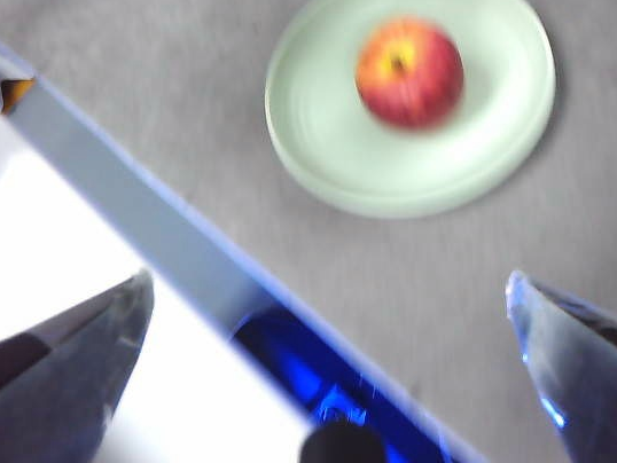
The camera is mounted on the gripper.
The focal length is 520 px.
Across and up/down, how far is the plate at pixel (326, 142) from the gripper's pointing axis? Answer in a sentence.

The sideways and vertical offset from the gripper's axis to the plate at pixel (326, 142) is 6 millimeters left and 37 millimeters down.

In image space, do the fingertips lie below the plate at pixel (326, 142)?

Yes.

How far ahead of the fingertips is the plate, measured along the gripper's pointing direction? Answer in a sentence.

Counting only the direction the gripper points, the plate is ahead of the jaw tips by 257 millimeters.

